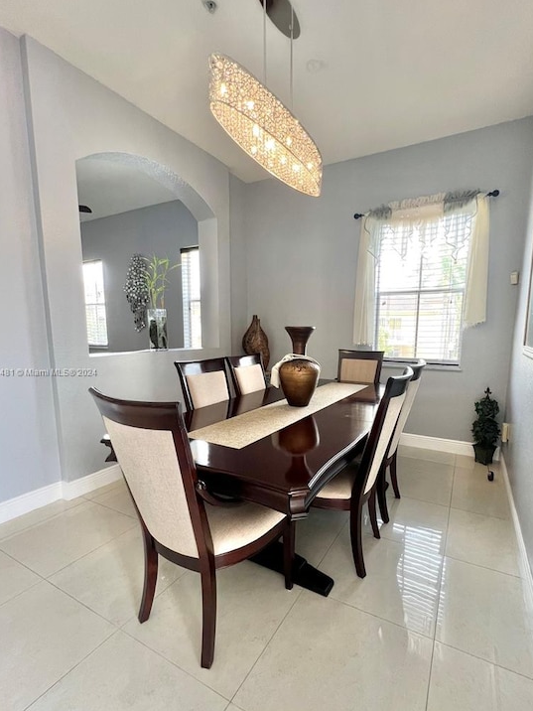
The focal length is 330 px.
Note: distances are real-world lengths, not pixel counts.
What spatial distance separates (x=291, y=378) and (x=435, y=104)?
2509 mm

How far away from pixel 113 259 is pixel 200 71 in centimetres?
363

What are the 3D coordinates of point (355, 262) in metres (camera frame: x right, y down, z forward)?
(0.97, -0.98, 3.51)

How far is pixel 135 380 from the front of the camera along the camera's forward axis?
294cm

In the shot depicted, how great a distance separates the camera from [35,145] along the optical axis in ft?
7.42

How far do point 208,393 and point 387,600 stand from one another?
150 cm

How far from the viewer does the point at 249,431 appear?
1.53 metres

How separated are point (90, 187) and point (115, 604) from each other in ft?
15.0

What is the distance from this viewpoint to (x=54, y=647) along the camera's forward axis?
4.16 feet

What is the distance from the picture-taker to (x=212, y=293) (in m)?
3.78

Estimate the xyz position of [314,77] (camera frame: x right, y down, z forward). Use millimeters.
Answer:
(350, -1950, 2408)

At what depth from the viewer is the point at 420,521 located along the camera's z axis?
1985 mm

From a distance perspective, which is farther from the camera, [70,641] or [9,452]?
[9,452]

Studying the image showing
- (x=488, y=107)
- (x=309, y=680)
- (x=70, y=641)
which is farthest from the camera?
(x=488, y=107)

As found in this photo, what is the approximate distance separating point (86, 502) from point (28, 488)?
38 cm

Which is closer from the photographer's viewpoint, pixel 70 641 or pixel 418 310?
pixel 70 641

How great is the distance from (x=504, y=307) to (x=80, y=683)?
11.8 ft

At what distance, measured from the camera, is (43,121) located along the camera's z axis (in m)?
2.29

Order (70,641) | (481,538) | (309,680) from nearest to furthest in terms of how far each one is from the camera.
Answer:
1. (309,680)
2. (70,641)
3. (481,538)

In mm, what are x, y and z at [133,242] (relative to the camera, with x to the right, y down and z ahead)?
(-2001, -1695, 5224)

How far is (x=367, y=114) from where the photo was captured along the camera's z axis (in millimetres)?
2770

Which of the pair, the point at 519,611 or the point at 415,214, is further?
the point at 415,214

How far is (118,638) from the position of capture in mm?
1291
